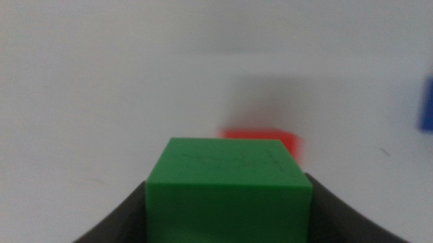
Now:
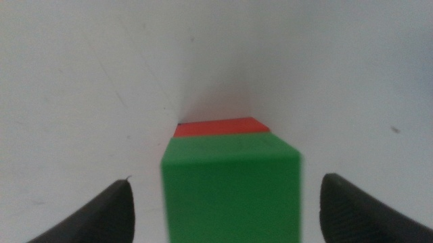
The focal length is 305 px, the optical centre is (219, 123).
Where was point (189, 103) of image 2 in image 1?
[232, 108]
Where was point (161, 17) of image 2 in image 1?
[220, 38]
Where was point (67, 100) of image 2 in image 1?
[135, 94]
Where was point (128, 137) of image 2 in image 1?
[179, 129]
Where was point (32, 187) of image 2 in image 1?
[93, 161]
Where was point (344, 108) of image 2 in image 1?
[353, 127]
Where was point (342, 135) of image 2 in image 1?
[349, 149]
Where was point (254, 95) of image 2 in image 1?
[283, 108]
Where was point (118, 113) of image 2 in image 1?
[174, 108]
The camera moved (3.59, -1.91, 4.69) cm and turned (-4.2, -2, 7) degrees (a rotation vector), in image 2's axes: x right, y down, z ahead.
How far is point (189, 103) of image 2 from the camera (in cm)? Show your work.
In image 1: (232, 108)
Lens distortion: small
Corrected for the turn = (232, 108) rotated by (4.2, 2, -7) degrees = (239, 83)
Parallax in x = 239 − 189 = 50 px
Pixels from centre = 239 − 219 = 20 px
Depth = (focal length × move right − pixels from centre × move ahead) ÷ parallax = (305 × 3.59 − 20 × 4.69) ÷ 50 = (1094.95 − 93.8) ÷ 50 = 1001.15 ÷ 50 = 20.0 cm
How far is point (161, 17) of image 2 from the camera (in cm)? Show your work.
In image 1: (220, 38)
Lens distortion: small
Corrected for the turn = (220, 38) rotated by (4.2, 2, -7) degrees = (219, 13)
Parallax in x = 219 − 161 = 58 px
Pixels from centre = 219 − 219 = 0 px
Depth = (focal length × move right − pixels from centre × move ahead) ÷ parallax = (305 × 3.59 − 0 × 4.69) ÷ 58 = (1094.95 − 0) ÷ 58 = 1094.95 ÷ 58 = 18.9 cm
